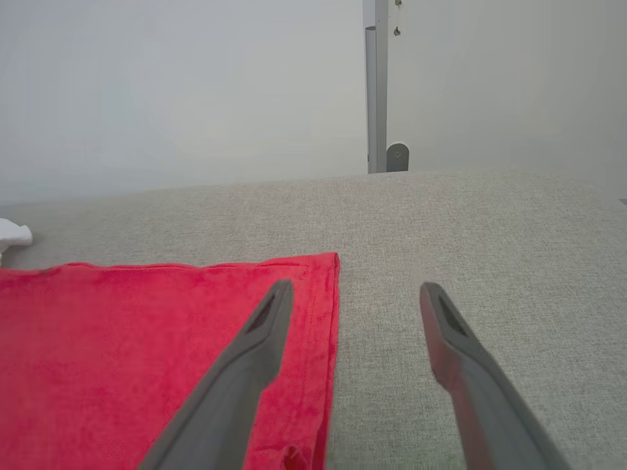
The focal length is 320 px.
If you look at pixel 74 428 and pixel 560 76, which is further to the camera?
pixel 560 76

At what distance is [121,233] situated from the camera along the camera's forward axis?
0.316 meters

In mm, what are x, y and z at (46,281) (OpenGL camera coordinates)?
(-206, -36, -272)

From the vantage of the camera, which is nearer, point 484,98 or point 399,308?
point 399,308

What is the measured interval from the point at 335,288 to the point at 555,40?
589mm

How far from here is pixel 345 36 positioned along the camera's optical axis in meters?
0.446

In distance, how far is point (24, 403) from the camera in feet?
0.670

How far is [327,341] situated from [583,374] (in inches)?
6.01

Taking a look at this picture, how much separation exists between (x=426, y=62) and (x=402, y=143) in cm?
15.4

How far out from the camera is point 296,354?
201 millimetres

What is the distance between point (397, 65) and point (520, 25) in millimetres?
205

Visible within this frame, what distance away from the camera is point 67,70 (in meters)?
0.513

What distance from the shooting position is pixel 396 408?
6.85 inches

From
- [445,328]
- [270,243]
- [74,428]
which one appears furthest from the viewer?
[270,243]

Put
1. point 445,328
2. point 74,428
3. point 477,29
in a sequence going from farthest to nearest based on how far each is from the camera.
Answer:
point 477,29
point 74,428
point 445,328

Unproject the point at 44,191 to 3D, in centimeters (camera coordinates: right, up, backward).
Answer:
(-52.0, 8.4, -68.0)

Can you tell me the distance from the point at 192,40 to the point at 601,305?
55.5 cm

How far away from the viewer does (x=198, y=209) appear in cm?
33.4

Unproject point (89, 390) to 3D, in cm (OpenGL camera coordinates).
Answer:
(-13.1, -9.2, -20.4)

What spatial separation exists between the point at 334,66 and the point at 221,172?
27.8 cm

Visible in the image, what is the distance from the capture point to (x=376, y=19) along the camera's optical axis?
18.83 inches

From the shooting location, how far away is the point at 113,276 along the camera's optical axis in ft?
0.878

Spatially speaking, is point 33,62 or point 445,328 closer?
point 445,328
